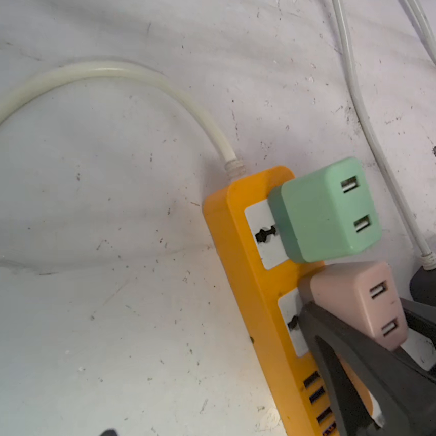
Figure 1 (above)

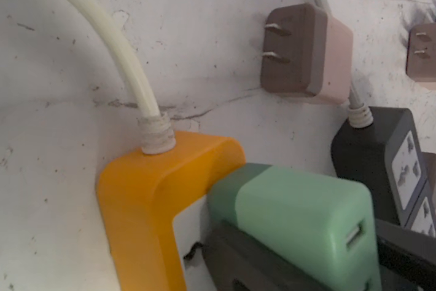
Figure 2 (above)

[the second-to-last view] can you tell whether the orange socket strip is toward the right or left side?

right

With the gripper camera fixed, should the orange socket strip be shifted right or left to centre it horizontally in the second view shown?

right

